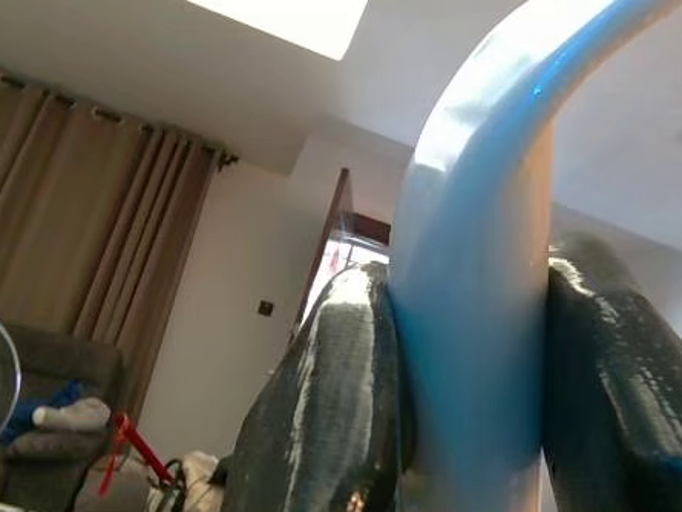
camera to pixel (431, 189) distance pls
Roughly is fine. Approximately 78 mm
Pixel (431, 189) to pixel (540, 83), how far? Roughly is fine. Approximately 18 mm
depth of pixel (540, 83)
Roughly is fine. Approximately 71 mm
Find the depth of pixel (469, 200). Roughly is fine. Approximately 74 mm
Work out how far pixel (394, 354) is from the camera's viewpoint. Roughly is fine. Approximately 70 mm
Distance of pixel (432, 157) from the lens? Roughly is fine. Approximately 80 mm
